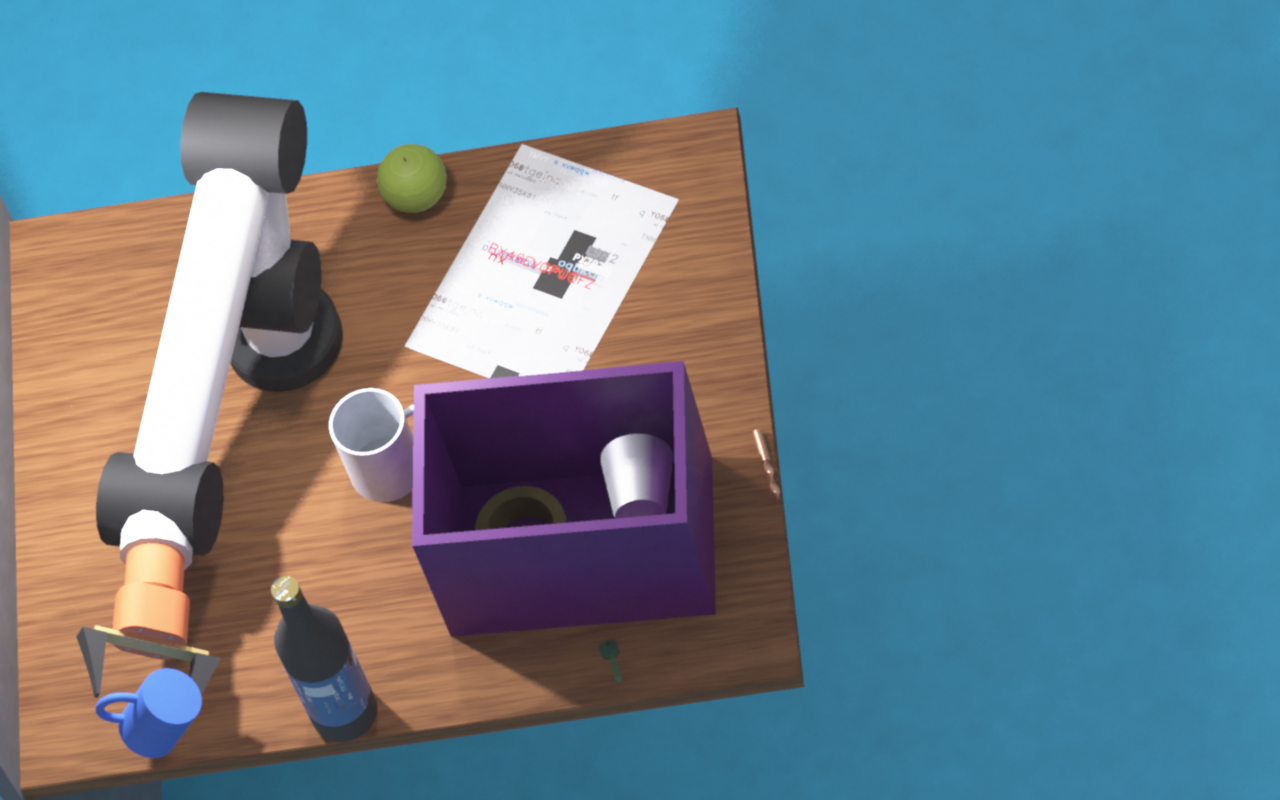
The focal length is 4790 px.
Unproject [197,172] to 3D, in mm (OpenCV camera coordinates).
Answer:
(-494, -254, 5341)

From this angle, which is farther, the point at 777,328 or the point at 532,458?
the point at 777,328

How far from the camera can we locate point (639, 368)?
523.4cm

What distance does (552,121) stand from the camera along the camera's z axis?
651.7 cm

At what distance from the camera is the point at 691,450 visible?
205.87 inches

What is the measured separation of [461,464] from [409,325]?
24.0cm

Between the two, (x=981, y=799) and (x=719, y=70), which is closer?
(x=981, y=799)

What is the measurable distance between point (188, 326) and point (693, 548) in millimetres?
628

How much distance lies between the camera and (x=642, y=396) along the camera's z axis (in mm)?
5273

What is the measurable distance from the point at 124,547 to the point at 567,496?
504mm

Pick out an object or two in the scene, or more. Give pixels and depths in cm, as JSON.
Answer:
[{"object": "key", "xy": [611, 655], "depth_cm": 531.2}]

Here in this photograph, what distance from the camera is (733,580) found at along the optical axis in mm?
5338

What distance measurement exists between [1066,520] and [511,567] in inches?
43.85

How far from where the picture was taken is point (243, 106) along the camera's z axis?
5.33 metres

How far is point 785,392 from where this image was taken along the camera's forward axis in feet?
20.51

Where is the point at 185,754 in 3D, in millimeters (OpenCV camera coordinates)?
(-507, 395, 5338)

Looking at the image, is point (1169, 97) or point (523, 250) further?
point (1169, 97)

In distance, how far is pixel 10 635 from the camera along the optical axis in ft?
17.75
